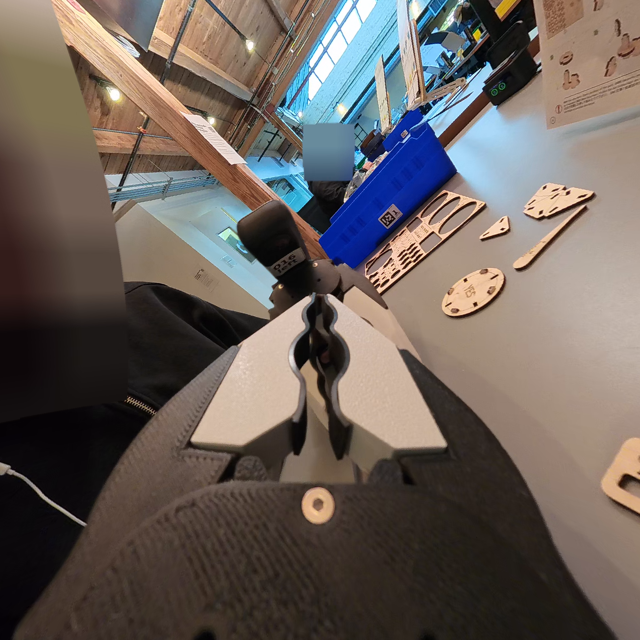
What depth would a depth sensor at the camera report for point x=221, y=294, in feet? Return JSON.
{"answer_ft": 13.8}
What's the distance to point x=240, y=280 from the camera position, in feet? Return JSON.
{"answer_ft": 14.5}
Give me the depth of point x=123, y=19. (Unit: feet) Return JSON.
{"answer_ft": 5.8}
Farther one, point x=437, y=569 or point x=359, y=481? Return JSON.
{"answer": "point x=359, y=481"}
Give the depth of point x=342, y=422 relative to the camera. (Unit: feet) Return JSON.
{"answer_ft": 0.2}
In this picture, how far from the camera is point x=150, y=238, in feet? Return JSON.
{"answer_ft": 12.2}
